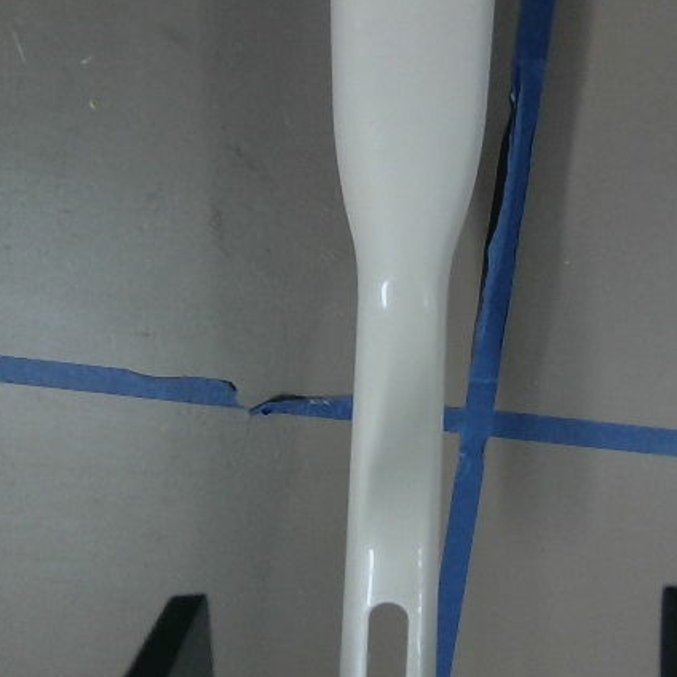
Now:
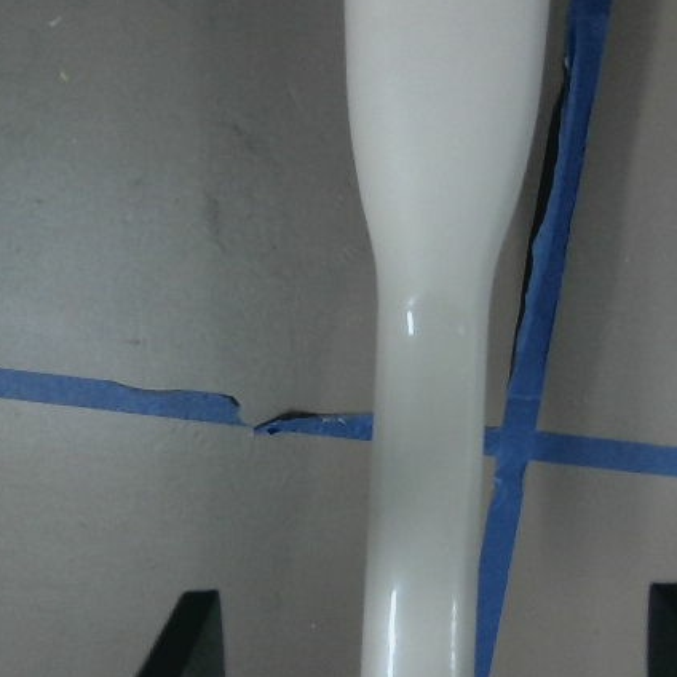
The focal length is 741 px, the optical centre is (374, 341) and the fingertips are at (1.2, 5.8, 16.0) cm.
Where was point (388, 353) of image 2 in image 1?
[367, 331]
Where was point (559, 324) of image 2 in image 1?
[512, 317]
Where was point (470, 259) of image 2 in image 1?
[431, 253]
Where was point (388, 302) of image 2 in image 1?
[365, 291]
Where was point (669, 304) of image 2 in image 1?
[604, 298]
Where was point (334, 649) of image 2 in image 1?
[319, 612]
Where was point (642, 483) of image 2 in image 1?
[586, 455]
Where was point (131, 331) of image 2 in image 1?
[143, 324]
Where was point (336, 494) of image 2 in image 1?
[321, 468]
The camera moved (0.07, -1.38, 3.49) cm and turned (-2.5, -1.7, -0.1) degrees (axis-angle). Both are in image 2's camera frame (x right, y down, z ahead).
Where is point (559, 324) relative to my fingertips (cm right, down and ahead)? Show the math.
Same point in image 1: (512, 317)
Lens distortion: small
Corrected for the turn = (512, 317) rotated by (2.5, 1.7, 0.1) degrees = (535, 285)
Disparity in y = 285 − 324 = -39 px
Pixels from centre = 285 − 341 = -56 px
Depth = (focal length × move down − pixels from centre × move ahead) / disparity = (741 × (-1.38) − (-56) × 3.49) / (-39) = (-1022.58 − (-195.44)) / (-39) = -827.14 / (-39) = 21.2 cm
Right of the camera = (x − centre x) × depth / focal length = (559 − 374) × 21.2 / 741 = 5.3 cm
Down from the camera = (y − centre y) × depth / focal length = (324 − 341) × 21.2 / 741 = -0.5 cm
Offset = (right, down, depth) − fingertips = (5.3, -0.5, 21.2) − (1.2, 5.8, 16.0) = (4.1, -6.3, 5.2) cm
Between the fingers? no
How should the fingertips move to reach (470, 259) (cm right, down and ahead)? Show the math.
Same point in image 1: (431, 253)
Lens distortion: small
Corrected for the turn = (431, 253) rotated by (2.5, 1.7, 0.1) degrees = (454, 220)
Disparity in y = 220 − 259 = -39 px
Pixels from centre = 220 − 341 = -121 px
Depth = (focal length × move down − pixels from centre × move ahead) / disparity = (741 × (-1.38) − (-121) × 3.49) / (-39) = (-1022.58 − (-422.29)) / (-39) = -600.29 / (-39) = 15.4 cm
Right of the camera = (x − centre x) × depth / focal length = (470 − 374) × 15.4 / 741 = 2.0 cm
Down from the camera = (y − centre y) × depth / focal length = (259 − 341) × 15.4 / 741 = -1.7 cm
Offset = (right, down, depth) − fingertips = (2.0, -1.7, 15.4) − (1.2, 5.8, 16.0) = (0.8, -7.5, -0.6) cm
Between the fingers? no
